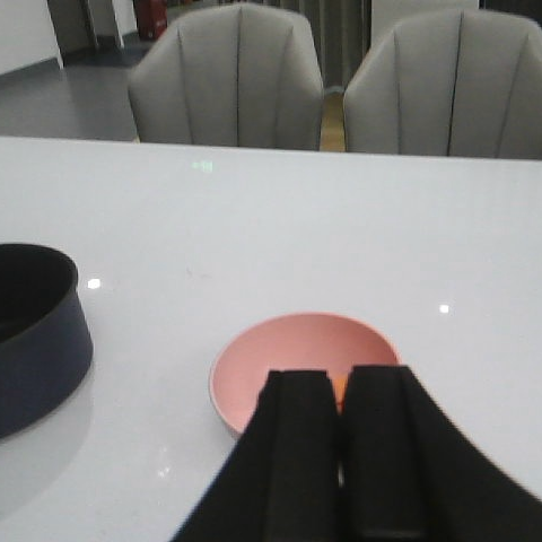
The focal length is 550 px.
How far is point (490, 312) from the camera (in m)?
0.537
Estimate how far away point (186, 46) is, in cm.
133.4
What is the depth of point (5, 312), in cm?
53.2
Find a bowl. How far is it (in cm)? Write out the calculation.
Pixel: (331, 343)
Edge pixels: (210, 393), (374, 329)
Span in the image = √((374 − 210)² + (393 − 329)²) = 176 px
True span ≈ 13.4 cm
Distance = focal length × true span ÷ span in the image = 550 × 13.4 ÷ 176 = 41.9 cm
